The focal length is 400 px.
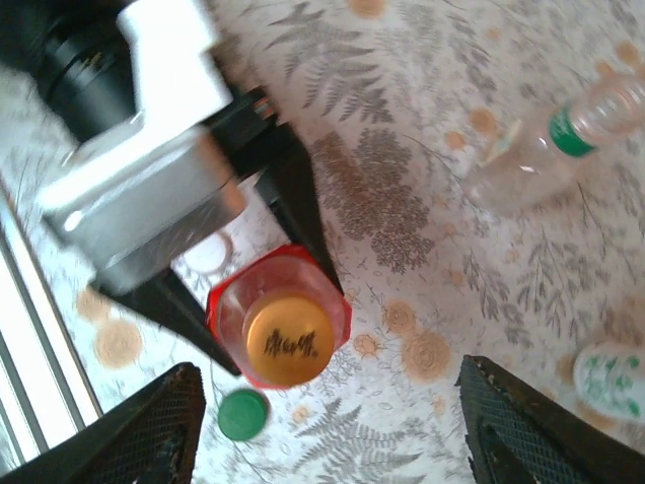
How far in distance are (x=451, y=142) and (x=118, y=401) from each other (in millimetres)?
383

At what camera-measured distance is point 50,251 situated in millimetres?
334

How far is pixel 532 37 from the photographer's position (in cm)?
43.2

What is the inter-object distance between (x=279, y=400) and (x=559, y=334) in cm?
27.0

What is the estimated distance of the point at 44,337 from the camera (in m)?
0.320

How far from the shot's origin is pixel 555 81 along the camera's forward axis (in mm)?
425

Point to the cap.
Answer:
[289, 343]

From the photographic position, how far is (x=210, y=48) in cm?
9.9

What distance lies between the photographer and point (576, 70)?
431mm

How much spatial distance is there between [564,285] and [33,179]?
0.501 meters

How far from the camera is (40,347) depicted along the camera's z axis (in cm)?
31.8

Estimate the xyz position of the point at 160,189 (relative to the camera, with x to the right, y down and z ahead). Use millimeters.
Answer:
(-38, -12, 93)

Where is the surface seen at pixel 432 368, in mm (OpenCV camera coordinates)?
(99, 114, 353)

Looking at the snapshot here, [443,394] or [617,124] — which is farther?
[443,394]

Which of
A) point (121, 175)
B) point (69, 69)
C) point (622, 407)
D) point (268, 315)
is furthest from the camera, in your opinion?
point (622, 407)

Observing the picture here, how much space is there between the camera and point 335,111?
0.388 m

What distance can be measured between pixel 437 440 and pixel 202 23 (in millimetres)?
359

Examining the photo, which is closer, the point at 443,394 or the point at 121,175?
the point at 121,175
